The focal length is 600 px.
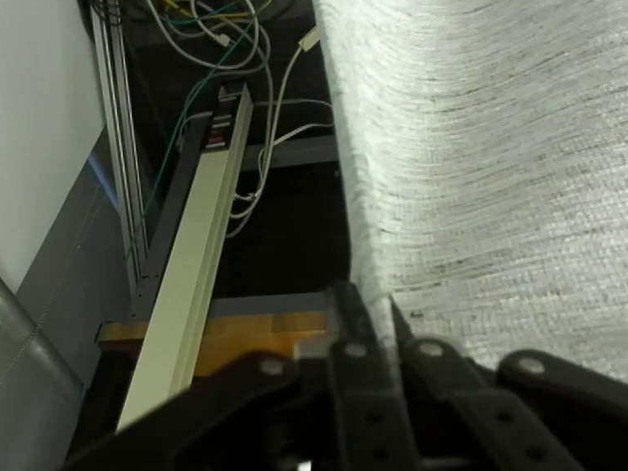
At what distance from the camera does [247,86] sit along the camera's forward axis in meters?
1.57

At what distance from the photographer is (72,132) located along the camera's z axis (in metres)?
1.27

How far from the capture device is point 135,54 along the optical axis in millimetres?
1536

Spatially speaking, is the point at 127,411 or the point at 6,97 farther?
the point at 6,97

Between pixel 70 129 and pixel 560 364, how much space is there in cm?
130.5

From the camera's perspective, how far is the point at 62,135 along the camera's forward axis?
4.018ft

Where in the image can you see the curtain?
(571,156)

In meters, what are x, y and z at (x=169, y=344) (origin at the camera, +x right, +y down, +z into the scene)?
(-0.243, 0.183, 0.989)

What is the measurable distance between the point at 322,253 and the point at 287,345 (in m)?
0.39

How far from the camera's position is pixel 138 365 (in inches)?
38.11

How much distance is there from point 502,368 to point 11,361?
1.03 m

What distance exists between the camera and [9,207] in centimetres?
101.6

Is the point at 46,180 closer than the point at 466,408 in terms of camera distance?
No

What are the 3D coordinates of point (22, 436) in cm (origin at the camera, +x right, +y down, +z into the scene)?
(-50.6, 34.9, 99.4)

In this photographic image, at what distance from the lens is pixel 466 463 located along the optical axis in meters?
0.10

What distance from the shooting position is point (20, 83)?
1.08 metres

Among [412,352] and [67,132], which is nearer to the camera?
[412,352]

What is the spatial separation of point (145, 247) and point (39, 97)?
48.5cm
